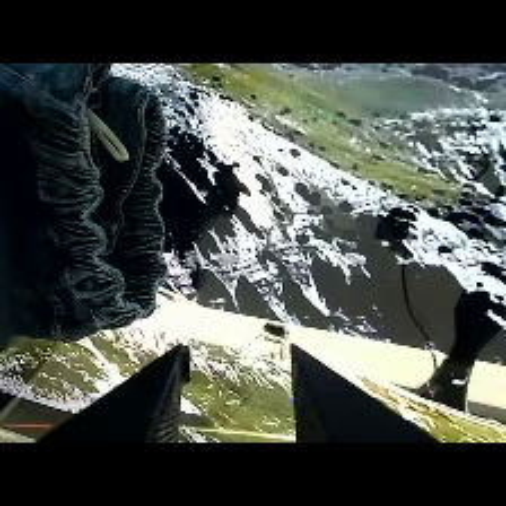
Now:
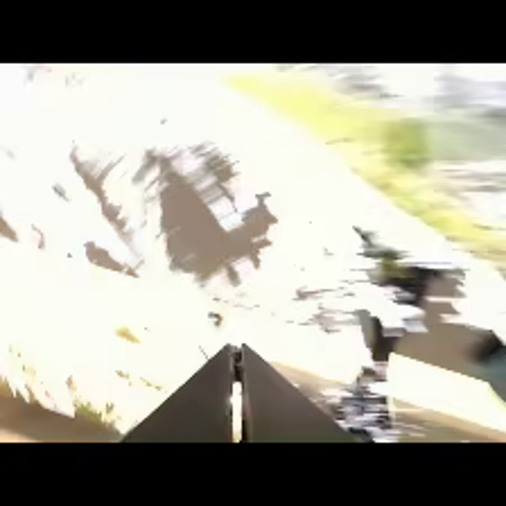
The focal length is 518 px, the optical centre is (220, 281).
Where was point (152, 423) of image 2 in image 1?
on the gripper
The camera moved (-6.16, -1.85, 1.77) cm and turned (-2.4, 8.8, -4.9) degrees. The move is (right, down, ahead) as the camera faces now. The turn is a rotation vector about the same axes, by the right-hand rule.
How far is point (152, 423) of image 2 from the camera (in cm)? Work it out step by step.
Same point in image 1: it moves with the camera, so can't triangulate
Depth: about 10.9 cm
